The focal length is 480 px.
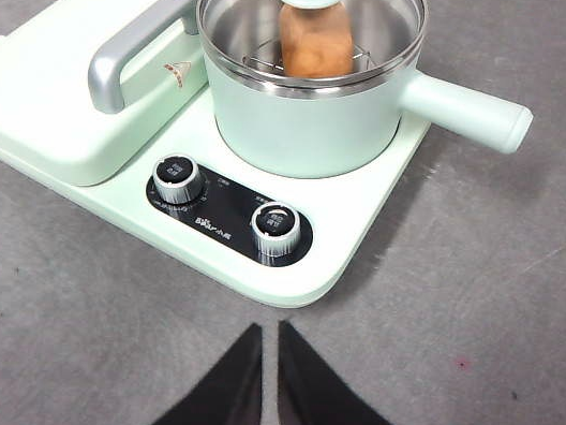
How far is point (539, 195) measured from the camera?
428mm

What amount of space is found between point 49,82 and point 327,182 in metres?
0.234

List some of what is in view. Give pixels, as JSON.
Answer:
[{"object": "clear glass lid", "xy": [367, 11]}]

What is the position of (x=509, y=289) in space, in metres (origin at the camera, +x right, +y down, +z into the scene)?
(0.174, 0.059, 0.377)

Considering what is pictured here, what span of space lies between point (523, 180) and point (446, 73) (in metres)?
0.150

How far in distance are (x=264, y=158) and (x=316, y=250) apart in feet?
0.270

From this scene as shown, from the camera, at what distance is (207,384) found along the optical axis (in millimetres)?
88

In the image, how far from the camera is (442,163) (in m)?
0.450

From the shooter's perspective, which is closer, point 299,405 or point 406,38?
point 299,405

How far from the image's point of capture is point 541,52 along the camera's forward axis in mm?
539

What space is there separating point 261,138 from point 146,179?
96 millimetres

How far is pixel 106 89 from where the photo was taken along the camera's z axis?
34.9 cm

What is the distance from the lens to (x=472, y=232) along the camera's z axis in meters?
0.407

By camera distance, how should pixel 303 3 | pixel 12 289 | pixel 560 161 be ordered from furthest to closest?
pixel 560 161 > pixel 12 289 > pixel 303 3

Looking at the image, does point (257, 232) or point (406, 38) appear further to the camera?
point (406, 38)

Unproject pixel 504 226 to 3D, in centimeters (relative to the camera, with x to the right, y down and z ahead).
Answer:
(18.4, 1.2, 41.0)

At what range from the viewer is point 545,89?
504 mm

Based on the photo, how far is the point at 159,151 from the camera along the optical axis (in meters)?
0.385
